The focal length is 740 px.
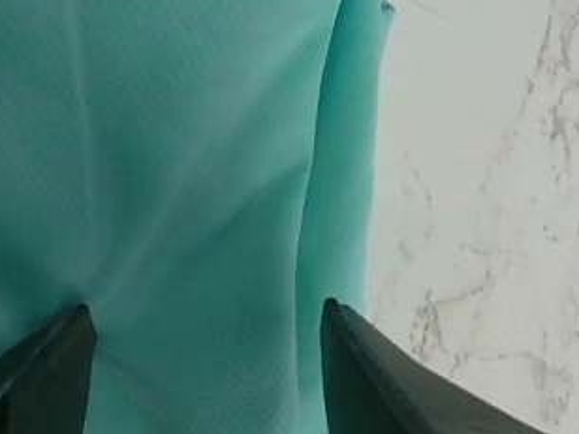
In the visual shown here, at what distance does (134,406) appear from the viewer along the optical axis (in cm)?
14.4

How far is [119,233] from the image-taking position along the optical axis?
0.445 ft

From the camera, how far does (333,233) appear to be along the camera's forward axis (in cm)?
16.8

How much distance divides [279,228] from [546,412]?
0.471 ft

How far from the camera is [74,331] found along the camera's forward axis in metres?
0.124

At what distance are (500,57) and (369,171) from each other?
0.219 feet

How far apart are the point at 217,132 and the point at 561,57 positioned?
0.447ft

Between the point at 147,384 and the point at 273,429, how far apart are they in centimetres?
2.9

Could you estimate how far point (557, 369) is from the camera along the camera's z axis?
251 mm

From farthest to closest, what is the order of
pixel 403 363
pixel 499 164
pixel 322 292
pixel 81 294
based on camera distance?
1. pixel 499 164
2. pixel 322 292
3. pixel 81 294
4. pixel 403 363

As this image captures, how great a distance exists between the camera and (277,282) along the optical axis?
153 millimetres

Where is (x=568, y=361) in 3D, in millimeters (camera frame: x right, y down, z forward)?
(92, 48, 254)

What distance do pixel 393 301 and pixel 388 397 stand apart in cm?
10.9

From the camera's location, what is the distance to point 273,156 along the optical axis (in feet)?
0.496

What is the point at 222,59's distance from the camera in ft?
0.456

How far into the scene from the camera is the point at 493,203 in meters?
0.223

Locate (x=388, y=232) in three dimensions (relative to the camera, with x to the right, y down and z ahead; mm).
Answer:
(26, 4, 199)

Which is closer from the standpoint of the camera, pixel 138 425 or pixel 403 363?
pixel 403 363

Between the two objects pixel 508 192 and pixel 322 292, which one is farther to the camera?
pixel 508 192

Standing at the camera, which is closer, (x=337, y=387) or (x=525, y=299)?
(x=337, y=387)

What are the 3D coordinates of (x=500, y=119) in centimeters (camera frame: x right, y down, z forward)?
(6.0, -2.8, 22.1)

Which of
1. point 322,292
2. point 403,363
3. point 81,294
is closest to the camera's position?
point 403,363
